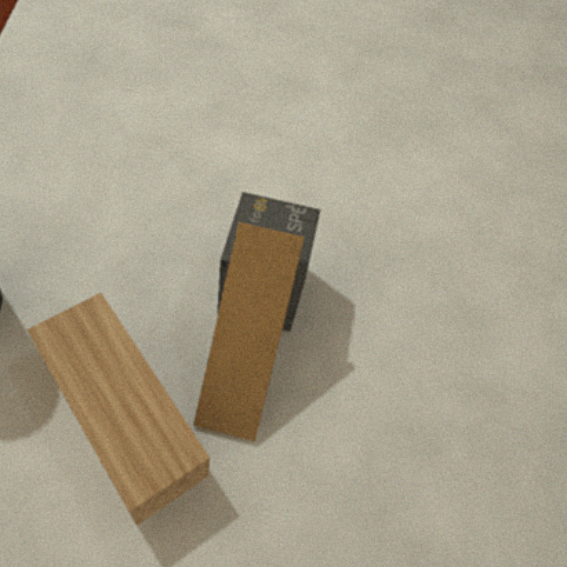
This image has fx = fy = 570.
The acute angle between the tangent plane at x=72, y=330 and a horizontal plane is 0 degrees.
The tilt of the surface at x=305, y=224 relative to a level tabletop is 0 degrees.
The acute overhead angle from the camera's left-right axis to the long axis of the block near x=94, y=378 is 53 degrees.
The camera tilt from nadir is 34 degrees.
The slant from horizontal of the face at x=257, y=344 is 40 degrees.
